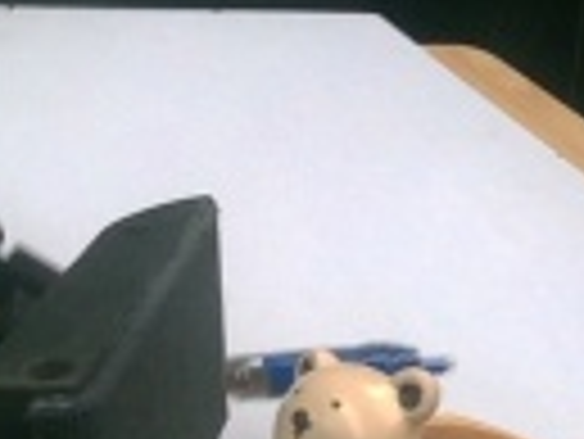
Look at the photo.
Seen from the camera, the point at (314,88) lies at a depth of 551 mm.
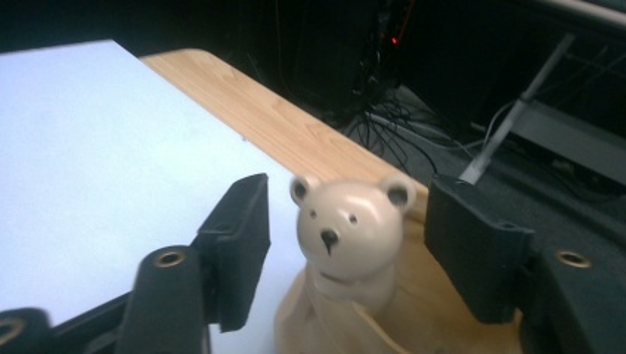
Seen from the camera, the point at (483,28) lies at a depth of 1305 mm.
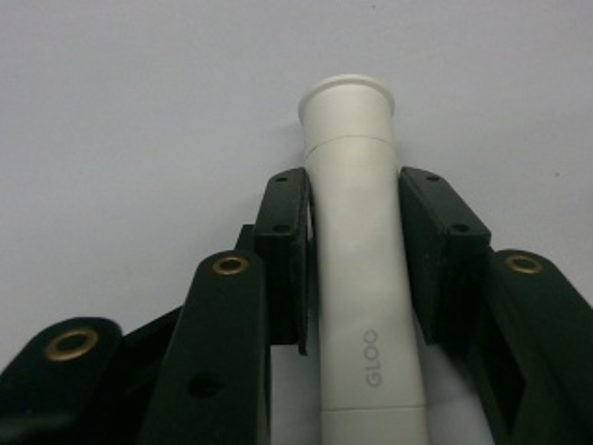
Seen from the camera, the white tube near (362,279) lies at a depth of 81 mm.
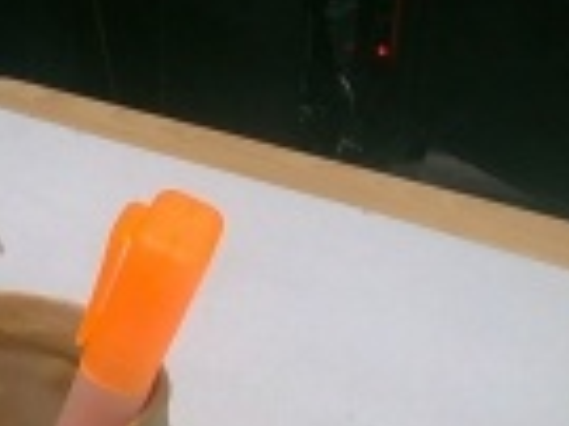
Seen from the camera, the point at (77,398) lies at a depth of 185 mm.
